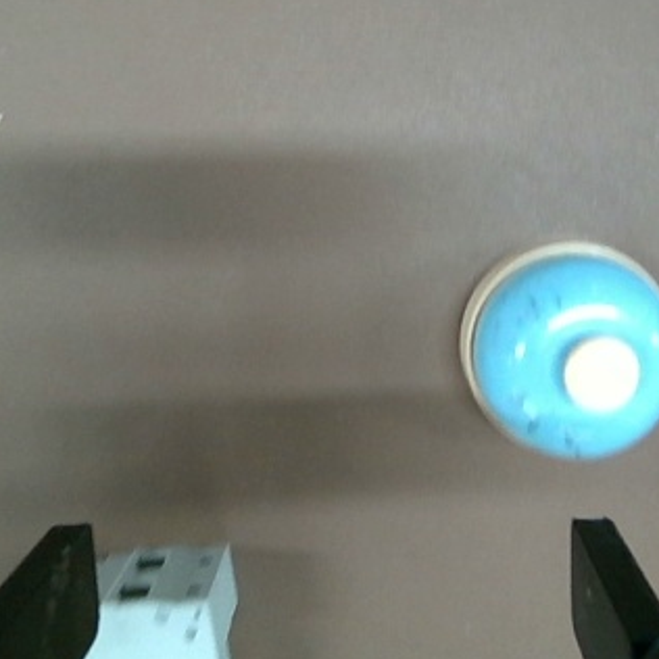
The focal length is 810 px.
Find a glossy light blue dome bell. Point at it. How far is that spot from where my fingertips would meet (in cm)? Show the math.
Where the fingertips would meet: pixel (333, 535), depth ≈ 16.4 cm
Glossy light blue dome bell: pixel (570, 330), depth ≈ 21.8 cm
Forward = object depth - fingertip depth = 21.8 - 16.4 = 5.4 cm
Right of the fingertips ≈ 6.0 cm
Down from the fingertips ≈ -3.6 cm
Total distance = √(forward² + right² + down²) = √(5.4² + 6.0² + (-3.6)²) = 8.8 cm
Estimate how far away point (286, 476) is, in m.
0.256
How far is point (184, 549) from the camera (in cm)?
25.6
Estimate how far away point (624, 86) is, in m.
0.248
